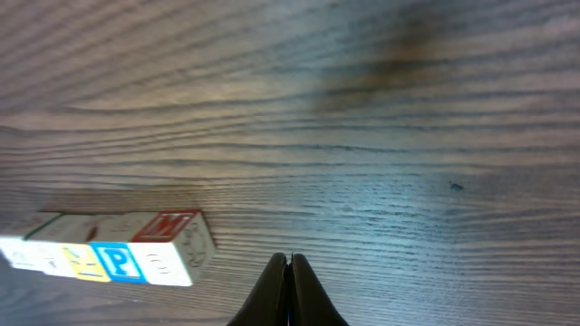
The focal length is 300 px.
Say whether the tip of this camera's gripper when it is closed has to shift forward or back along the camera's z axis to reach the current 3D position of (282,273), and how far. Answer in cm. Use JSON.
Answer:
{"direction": "back", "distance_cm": 1.7}

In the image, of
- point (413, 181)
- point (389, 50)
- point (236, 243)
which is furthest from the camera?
point (236, 243)

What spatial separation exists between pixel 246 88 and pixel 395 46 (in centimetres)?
6.4

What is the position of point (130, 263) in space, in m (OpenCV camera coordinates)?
(-0.088, 0.057, 0.165)

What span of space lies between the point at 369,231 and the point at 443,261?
0.127 ft

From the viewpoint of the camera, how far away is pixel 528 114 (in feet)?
0.352

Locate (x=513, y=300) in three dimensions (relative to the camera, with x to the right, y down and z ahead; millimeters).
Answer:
(111, 68, 143)

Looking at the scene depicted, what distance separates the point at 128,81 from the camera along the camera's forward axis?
148 millimetres

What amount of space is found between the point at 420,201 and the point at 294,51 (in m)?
0.087

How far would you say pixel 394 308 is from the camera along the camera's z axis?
166mm

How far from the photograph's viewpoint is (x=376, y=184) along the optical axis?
136mm

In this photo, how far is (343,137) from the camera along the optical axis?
5.14 inches

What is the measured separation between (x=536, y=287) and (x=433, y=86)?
110 mm

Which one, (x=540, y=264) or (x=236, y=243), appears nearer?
(x=540, y=264)

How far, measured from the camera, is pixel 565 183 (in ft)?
0.374

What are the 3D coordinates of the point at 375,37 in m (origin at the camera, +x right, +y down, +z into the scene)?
(0.033, -0.047, 0.110)

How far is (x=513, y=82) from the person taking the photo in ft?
0.342

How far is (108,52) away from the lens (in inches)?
5.68

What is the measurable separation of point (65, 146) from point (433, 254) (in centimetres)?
22.1

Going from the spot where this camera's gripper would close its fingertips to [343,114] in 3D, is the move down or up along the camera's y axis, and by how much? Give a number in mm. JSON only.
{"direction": "up", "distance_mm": 55}

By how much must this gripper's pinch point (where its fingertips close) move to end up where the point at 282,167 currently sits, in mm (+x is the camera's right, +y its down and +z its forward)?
(-2, -32, 51)

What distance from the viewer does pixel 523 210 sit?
0.123 metres

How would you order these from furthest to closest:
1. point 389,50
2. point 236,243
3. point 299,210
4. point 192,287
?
point 192,287
point 236,243
point 299,210
point 389,50

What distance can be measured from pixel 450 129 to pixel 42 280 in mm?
353

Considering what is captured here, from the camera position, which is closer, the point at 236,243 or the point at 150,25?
the point at 150,25

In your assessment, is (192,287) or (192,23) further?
(192,287)

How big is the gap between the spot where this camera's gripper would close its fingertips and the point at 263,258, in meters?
0.087
